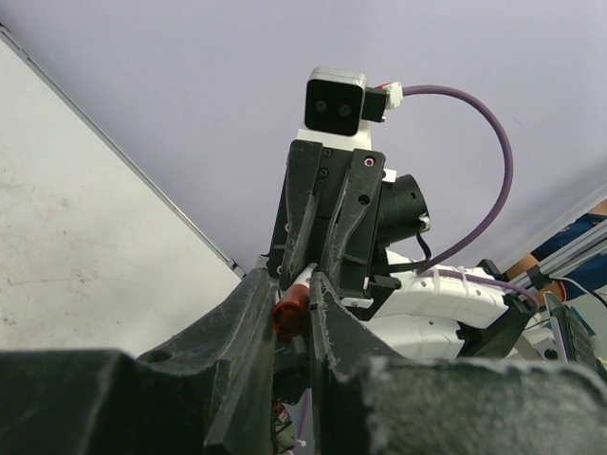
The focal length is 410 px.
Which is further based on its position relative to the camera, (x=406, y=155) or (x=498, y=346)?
(x=406, y=155)

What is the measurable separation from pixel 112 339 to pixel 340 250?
36.9 cm

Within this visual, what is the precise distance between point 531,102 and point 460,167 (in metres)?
0.14

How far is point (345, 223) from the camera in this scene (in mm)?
241

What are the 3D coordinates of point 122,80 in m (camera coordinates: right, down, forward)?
(-0.330, -0.269, 0.749)

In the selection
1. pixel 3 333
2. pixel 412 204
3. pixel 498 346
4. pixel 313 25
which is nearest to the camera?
pixel 412 204

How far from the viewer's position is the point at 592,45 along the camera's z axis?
610 mm

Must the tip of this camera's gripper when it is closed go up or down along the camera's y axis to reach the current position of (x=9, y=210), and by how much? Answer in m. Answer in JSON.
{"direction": "up", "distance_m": 0.039}

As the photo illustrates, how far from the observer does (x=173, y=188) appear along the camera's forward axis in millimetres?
805

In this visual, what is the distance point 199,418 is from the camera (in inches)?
2.09

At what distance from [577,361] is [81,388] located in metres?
0.71

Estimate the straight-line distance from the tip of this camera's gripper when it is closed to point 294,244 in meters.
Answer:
0.07

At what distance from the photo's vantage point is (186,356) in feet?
0.24

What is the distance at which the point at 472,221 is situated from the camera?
73.1 cm

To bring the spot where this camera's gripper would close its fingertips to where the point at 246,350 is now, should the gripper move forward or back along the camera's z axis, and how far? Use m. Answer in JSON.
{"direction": "back", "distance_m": 0.068}

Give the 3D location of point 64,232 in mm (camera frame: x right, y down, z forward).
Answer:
(-305, 7, 521)

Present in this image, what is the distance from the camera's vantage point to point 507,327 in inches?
19.22

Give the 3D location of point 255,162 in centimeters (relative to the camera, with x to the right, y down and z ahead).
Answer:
(-8.8, -12.0, 76.1)

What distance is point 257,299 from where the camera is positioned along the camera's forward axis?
0.11m

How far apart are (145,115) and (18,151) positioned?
25.6 cm

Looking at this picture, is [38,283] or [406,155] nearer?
[38,283]

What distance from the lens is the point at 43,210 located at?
1.697 ft

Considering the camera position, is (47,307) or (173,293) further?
(173,293)

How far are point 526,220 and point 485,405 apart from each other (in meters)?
0.78

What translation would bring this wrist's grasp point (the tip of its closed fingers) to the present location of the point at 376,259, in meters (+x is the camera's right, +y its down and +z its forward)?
(0.074, 0.011, 0.239)

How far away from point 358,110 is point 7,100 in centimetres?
57.3

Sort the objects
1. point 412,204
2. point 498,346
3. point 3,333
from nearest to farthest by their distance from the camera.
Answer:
1. point 412,204
2. point 3,333
3. point 498,346
